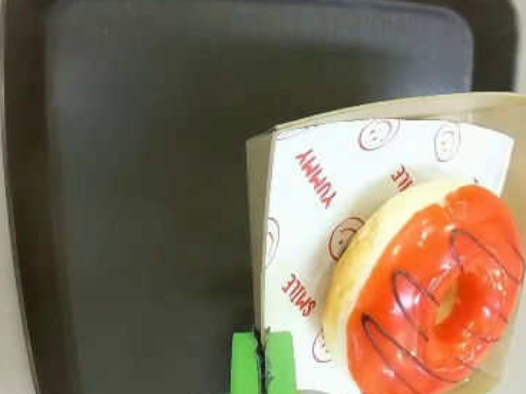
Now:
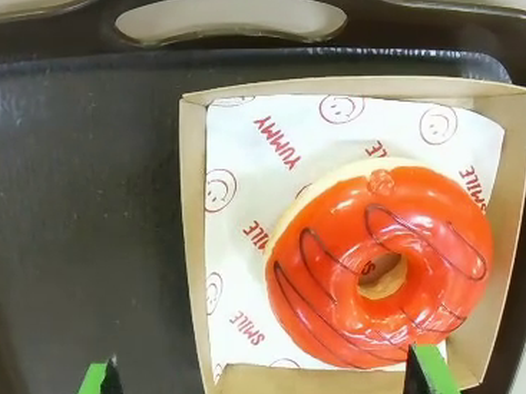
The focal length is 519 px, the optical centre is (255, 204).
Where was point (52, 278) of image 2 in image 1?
[105, 164]
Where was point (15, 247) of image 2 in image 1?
[79, 135]
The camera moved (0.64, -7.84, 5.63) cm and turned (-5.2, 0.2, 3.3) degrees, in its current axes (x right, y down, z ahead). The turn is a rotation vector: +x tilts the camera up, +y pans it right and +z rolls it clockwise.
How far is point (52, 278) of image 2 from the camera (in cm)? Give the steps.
In image 1: (105, 164)
Lens distortion: too large to triangulate
Depth ≈ 22.7 cm
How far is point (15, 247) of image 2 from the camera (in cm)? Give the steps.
In image 1: (79, 135)
Lens distortion: too large to triangulate
Depth ≈ 21.9 cm
